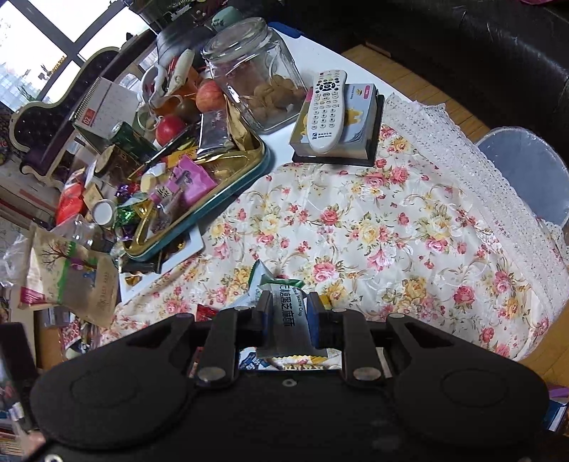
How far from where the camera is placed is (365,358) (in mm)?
63

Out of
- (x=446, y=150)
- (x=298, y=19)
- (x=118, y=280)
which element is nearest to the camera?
(x=446, y=150)

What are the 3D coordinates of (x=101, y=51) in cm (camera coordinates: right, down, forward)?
(-173.1, -165.8, 150.7)

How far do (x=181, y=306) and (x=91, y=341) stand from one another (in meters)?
0.285

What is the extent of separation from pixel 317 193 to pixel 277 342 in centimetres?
26.9

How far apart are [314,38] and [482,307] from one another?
1011 mm

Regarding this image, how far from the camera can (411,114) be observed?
34.7 centimetres

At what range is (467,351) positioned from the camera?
0.187 ft

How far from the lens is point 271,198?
0.384 m

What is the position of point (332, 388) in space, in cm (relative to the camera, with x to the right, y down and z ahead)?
(0.9, 3.6, 5.3)

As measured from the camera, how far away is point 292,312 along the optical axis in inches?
5.09

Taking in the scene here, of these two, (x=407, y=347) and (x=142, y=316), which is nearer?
(x=407, y=347)

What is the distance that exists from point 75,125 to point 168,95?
0.840ft

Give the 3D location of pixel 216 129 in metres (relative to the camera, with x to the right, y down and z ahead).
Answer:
(-0.132, -0.182, 0.427)

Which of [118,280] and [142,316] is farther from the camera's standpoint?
[118,280]

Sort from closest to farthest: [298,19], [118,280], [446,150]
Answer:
[446,150]
[118,280]
[298,19]

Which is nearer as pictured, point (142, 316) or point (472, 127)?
point (142, 316)

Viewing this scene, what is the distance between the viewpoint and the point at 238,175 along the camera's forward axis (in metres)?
0.392

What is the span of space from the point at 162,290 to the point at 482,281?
18.76 inches

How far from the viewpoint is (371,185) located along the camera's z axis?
1.103 ft

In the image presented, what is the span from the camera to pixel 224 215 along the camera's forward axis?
39.0 centimetres

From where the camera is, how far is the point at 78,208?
541mm

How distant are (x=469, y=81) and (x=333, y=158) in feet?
1.731
